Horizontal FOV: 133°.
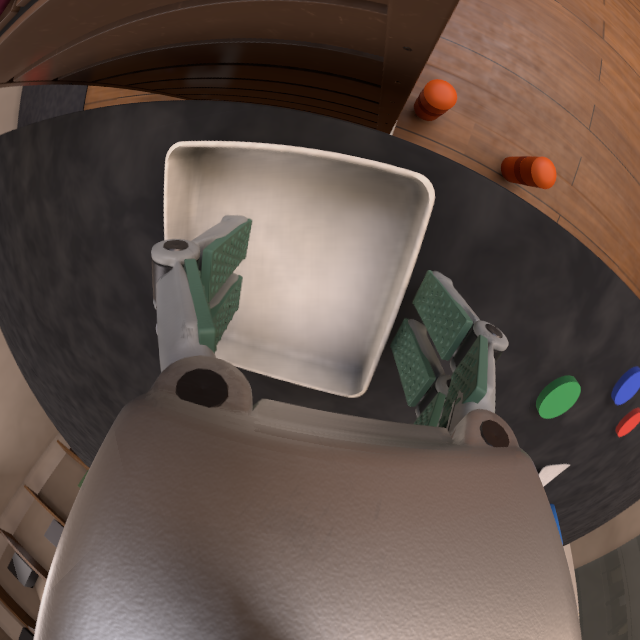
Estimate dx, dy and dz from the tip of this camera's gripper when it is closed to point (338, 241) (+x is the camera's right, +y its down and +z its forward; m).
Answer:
(0.005, -0.031, 0.013)

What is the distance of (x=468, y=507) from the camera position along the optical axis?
2.9cm

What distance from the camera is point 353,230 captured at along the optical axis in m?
0.137

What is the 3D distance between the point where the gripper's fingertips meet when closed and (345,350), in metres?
0.058

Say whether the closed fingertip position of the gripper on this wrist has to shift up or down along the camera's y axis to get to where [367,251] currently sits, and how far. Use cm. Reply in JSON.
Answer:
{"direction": "up", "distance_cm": 2.6}

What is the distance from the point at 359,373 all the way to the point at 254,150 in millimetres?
147

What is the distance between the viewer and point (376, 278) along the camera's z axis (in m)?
0.148

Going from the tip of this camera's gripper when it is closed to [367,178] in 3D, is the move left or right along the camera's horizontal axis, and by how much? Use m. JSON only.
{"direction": "right", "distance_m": 0.019}

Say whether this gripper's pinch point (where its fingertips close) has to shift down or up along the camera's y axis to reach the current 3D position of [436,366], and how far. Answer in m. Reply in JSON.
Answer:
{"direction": "down", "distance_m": 0.031}

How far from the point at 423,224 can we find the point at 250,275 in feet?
0.338

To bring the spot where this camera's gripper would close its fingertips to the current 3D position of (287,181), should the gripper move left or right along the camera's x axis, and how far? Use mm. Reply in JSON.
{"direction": "left", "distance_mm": 21}

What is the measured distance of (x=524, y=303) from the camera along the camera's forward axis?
0.139 metres

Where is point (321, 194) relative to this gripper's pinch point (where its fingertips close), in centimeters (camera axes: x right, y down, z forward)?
(-0.4, -5.3, 0.1)

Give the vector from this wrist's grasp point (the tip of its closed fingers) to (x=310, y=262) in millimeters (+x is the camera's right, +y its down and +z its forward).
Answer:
(-10, -22, 22)

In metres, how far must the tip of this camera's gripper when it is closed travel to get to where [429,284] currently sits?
0.048

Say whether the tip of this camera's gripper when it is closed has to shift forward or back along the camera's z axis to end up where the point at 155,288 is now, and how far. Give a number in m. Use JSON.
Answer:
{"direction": "back", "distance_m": 0.053}

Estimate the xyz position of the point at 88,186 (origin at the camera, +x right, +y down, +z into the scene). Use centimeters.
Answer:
(-18.5, -10.7, 14.6)

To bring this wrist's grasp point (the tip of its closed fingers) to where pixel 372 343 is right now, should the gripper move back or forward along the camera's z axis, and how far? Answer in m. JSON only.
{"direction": "forward", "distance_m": 0.036}

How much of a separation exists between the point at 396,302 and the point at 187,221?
12.7 cm

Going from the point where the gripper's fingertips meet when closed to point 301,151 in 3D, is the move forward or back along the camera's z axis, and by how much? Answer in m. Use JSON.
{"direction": "back", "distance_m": 0.030}
